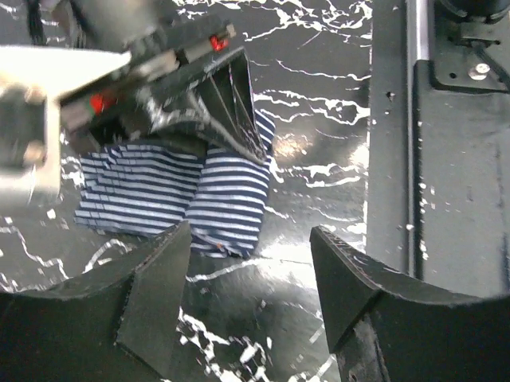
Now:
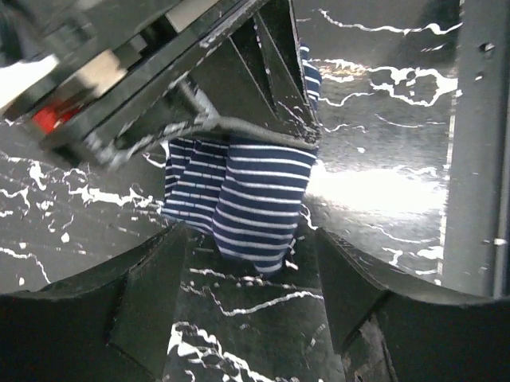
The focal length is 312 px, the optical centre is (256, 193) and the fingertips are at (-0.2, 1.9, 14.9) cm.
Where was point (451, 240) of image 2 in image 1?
[373, 222]
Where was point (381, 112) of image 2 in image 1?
[318, 127]
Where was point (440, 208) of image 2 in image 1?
[362, 195]
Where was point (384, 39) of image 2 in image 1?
[320, 80]
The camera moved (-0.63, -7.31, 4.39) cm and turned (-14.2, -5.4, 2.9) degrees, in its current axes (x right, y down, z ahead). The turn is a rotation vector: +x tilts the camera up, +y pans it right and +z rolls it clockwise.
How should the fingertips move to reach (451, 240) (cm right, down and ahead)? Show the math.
In image 1: (373, 222)
Lens distortion: small
Corrected for the turn = (373, 222) rotated by (14.2, 5.4, -2.9) degrees = (409, 137)
Shift in y = 137 - 240 = -103 px
Pixels from centre = 137 - 193 = -56 px
Depth = (focal length * move down - pixels from centre * move ahead) / shift = (312 * (-7.31) - (-56) * 4.39) / (-103) = (-2280.72 - (-245.84)) / (-103) = -2034.88 / (-103) = 19.8 cm
Right of the camera ~ 12.6 cm
Down from the camera ~ 3.0 cm
Offset = (right, down, depth) - fingertips = (12.6, 3.0, 19.8) - (-0.2, 1.9, 14.9) = (12.8, 1.1, 4.9) cm
Would closing now pinch that exact spot? no
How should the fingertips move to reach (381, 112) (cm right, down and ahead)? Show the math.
In image 1: (318, 127)
Lens distortion: small
Corrected for the turn = (318, 127) rotated by (14.2, 5.4, -2.9) degrees = (351, 33)
Shift in y = 33 - 112 = -79 px
Pixels from centre = 33 - 193 = -160 px
Depth = (focal length * move down - pixels from centre * move ahead) / shift = (312 * (-7.31) - (-160) * 4.39) / (-79) = (-2280.72 - (-702.4)) / (-79) = -1578.32 / (-79) = 20.0 cm
Right of the camera = (x - centre x) * depth / focal length = (381 - 256) * 20.0 / 312 = 8.0 cm
Down from the camera = (y - centre y) * depth / focal length = (112 - 193) * 20.0 / 312 = -5.2 cm
Offset = (right, down, depth) - fingertips = (8.0, -5.2, 20.0) - (-0.2, 1.9, 14.9) = (8.2, -7.1, 5.1) cm
Would closing now pinch that exact spot? no
